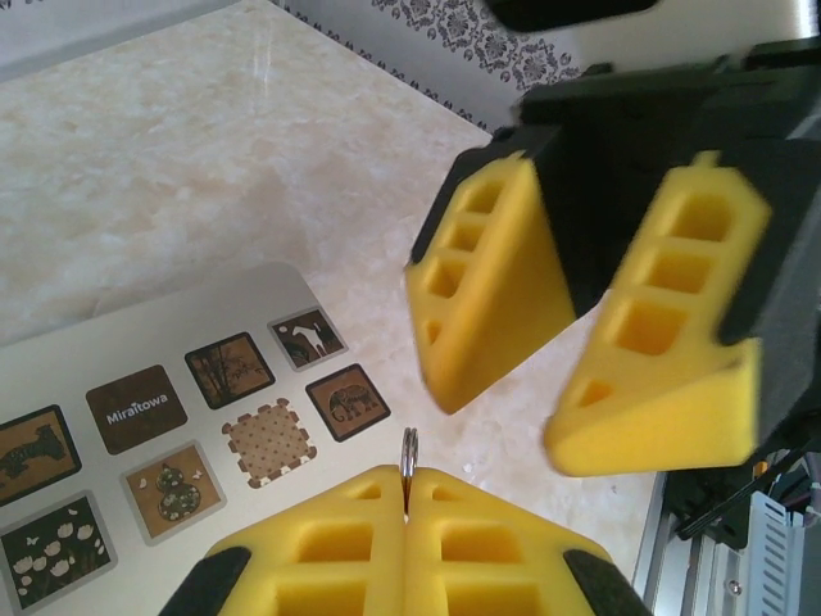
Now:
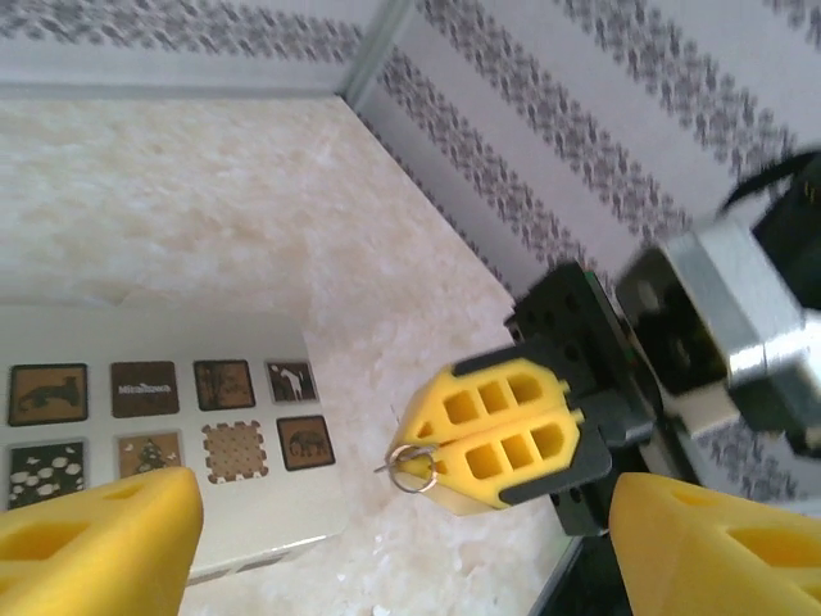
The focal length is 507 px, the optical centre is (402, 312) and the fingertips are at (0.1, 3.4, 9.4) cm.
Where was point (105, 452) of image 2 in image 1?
[117, 498]
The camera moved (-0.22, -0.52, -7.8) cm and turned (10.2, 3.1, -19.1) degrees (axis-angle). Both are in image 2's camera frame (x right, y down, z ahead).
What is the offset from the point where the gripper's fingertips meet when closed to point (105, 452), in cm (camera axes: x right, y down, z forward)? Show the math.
Same point in image 1: (117, 498)
Lens distortion: small
With the camera's turn undone = (117, 498) rotated by (-10.2, -3.1, 19.1) degrees = (-8, 492)
Shift in x = -8 − 105 = -113 px
Pixels from centre = -8 − 402 = -410 px
Depth = (focal length × move right − pixels from centre × move ahead) ÷ shift = (507 × (-0.22) − (-410) × (-7.8)) ÷ (-113) = (-111.54 − 3198) ÷ (-113) = -3309.54 ÷ (-113) = 29.3 cm
Right of the camera ≈ -17.4 cm
Down from the camera ≈ 8.2 cm
From the fingertips = (right, down, depth) − fingertips = (-17.4, 8.2, 29.3) − (0.1, 3.4, 9.4) = (-17.5, 4.8, 19.9) cm
Between the fingers? no
